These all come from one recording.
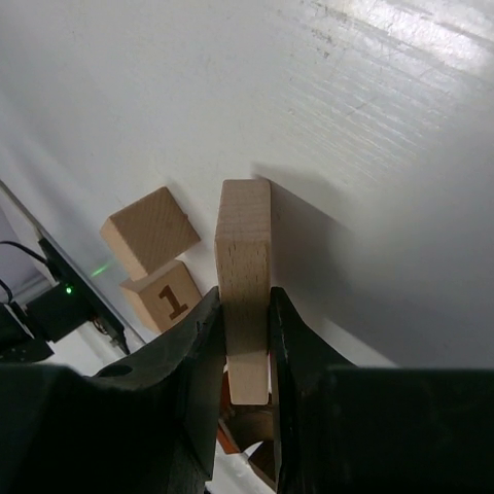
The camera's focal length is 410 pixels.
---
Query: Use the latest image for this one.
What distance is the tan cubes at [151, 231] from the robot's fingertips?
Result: ~0.055 m
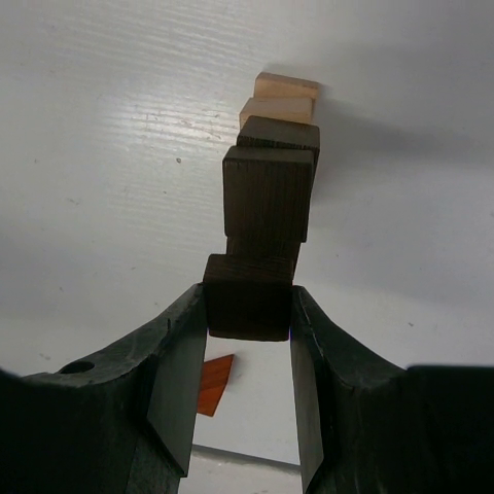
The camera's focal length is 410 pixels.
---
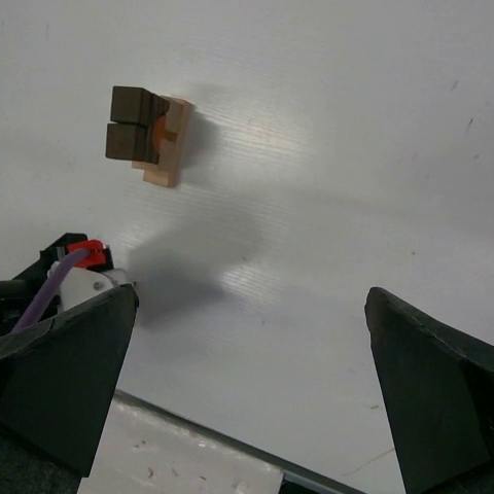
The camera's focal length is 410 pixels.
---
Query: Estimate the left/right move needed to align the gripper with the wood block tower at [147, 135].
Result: 0.098 m to the left
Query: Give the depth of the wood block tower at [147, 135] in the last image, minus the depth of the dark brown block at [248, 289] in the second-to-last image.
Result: 0.215 m
